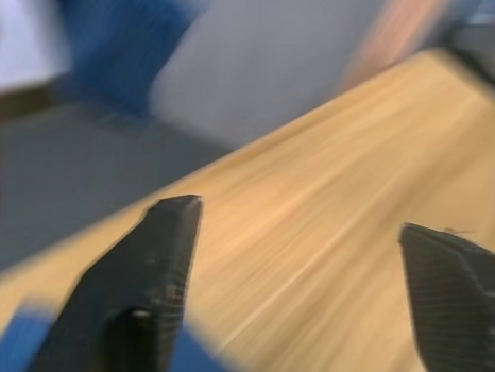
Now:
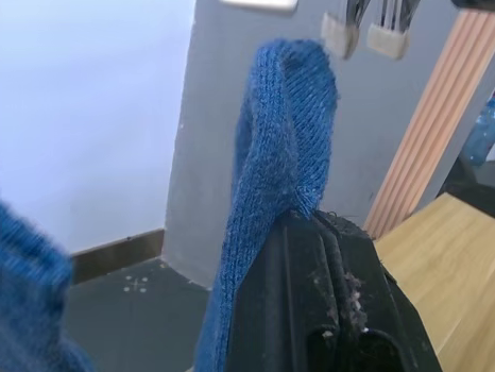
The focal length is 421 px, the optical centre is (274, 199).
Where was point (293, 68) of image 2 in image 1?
moved
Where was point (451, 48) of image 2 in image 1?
out of view
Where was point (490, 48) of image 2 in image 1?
out of view
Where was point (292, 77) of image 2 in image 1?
moved
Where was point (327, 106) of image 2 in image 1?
moved
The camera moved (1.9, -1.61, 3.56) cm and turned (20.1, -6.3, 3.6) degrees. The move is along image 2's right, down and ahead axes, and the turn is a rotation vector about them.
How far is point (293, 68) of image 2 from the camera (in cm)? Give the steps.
Match in image 1: it moved, so can't triangulate
Estimated depth ≈ 9.8 cm
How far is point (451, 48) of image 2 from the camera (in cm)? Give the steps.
Match in image 1: out of view, so can't triangulate
Estimated depth ≈ 55.5 cm
